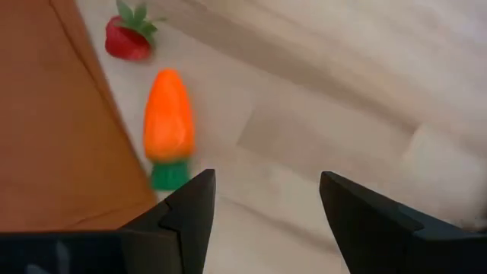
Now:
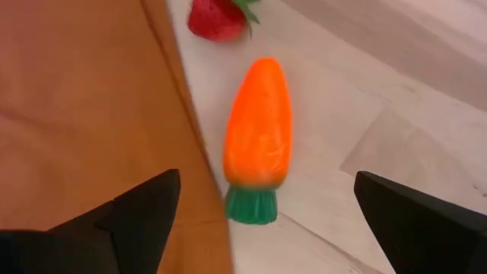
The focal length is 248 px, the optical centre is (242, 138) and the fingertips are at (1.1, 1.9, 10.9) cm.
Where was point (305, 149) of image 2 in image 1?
[209, 134]
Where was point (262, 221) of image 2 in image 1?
[177, 185]
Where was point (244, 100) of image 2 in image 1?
[153, 99]
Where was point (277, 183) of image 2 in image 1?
[185, 156]
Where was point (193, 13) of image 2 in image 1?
[108, 41]
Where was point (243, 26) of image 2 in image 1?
[148, 49]
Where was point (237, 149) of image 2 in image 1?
[151, 134]
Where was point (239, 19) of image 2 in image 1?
[144, 44]
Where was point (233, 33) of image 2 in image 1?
[141, 55]
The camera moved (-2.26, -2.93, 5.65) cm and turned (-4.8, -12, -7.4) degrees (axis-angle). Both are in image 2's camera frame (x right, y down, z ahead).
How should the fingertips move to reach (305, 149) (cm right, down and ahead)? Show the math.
In image 1: (209, 134)
Lens distortion: small
With the camera's turn undone = (209, 134) rotated by (4.8, 12, 7.4) degrees = (263, 112)
Disparity in x = 263 - 305 = -42 px
Pixels from centre = 263 - 242 = 21 px
Depth = (focal length * move right - pixels from centre * move ahead) / disparity = (248 * (-2.26) - 21 * 5.65) / (-42) = (-560.48 - 118.65) / (-42) = -679.13 / (-42) = 16.2 cm
Right of the camera = (x - centre x) * depth / focal length = (305 - 242) * 16.2 / 248 = 4.1 cm
Down from the camera = (y - centre y) * depth / focal length = (149 - 138) * 16.2 / 248 = 0.7 cm
From the fingertips = (right, down, depth) - fingertips = (4.1, 0.7, 16.2) - (1.1, 1.9, 10.9) = (3.0, -1.2, 5.3) cm
Between the fingers? no
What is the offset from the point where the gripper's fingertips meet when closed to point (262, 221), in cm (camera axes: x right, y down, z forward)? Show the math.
In image 1: (177, 185)
Lens distortion: small
With the camera's turn undone = (177, 185) rotated by (4.8, 12, 7.4) degrees = (227, 157)
Disparity in y = 157 - 221 = -64 px
Pixels from centre = 157 - 138 = 19 px
Depth = (focal length * move down - pixels from centre * move ahead) / disparity = (248 * (-2.93) - 19 * 5.65) / (-64) = (-726.64 - 107.35) / (-64) = -833.99 / (-64) = 13.0 cm
Right of the camera = (x - centre x) * depth / focal length = (262 - 242) * 13.0 / 248 = 1.0 cm
Down from the camera = (y - centre y) * depth / focal length = (221 - 138) * 13.0 / 248 = 4.4 cm
From the fingertips = (right, down, depth) - fingertips = (1.0, 4.4, 13.0) - (1.1, 1.9, 10.9) = (-0.1, 2.5, 2.1) cm
Between the fingers? no
